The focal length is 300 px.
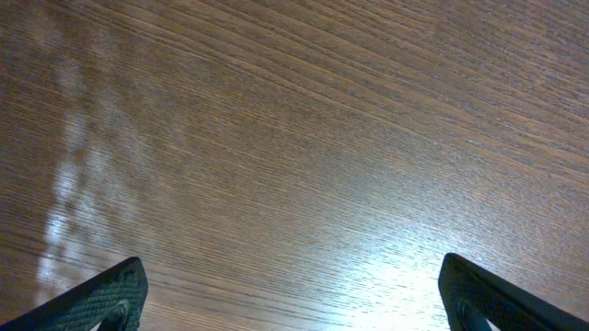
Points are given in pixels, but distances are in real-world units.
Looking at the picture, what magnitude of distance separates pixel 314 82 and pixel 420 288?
163 mm

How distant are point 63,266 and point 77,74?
136 millimetres

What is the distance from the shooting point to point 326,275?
21.0cm

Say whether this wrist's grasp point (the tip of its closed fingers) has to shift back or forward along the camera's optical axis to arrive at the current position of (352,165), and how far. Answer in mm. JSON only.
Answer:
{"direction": "forward", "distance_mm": 90}

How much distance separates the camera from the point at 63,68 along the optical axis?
0.168 metres

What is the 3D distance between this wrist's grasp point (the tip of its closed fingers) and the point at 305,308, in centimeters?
14.3

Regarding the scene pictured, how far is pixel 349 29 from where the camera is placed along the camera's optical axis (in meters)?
0.161

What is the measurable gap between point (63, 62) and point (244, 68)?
10.3cm

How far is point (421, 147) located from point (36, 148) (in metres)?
0.237

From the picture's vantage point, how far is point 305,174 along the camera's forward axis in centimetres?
18.7

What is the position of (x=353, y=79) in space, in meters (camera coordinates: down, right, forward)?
(-0.049, 0.033, 0.169)

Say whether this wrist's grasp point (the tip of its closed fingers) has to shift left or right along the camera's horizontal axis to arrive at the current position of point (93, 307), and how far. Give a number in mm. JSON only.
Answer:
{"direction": "left", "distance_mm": 47}

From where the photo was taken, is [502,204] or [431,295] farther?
[431,295]

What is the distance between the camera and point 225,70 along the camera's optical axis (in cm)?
16.8

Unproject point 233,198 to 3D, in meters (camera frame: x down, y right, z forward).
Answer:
(0.020, -0.040, 0.192)

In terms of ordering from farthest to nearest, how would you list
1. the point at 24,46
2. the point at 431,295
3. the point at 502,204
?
1. the point at 431,295
2. the point at 502,204
3. the point at 24,46

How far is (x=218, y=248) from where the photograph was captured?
0.670 feet

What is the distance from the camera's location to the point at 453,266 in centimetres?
8.8

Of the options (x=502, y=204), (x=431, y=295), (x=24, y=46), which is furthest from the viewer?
(x=431, y=295)

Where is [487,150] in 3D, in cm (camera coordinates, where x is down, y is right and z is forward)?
(-1.0, 11.8, 18.2)

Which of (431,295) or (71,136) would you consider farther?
(431,295)

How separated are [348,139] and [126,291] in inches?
5.32

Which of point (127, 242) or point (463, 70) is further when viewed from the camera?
point (127, 242)

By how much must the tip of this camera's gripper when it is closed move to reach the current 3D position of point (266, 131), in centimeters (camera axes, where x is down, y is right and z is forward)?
(-5.5, -1.6, 8.4)

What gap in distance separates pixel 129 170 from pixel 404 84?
17.5 centimetres

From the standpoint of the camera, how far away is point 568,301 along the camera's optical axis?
0.216 meters

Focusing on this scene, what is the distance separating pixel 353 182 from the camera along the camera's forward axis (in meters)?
0.189
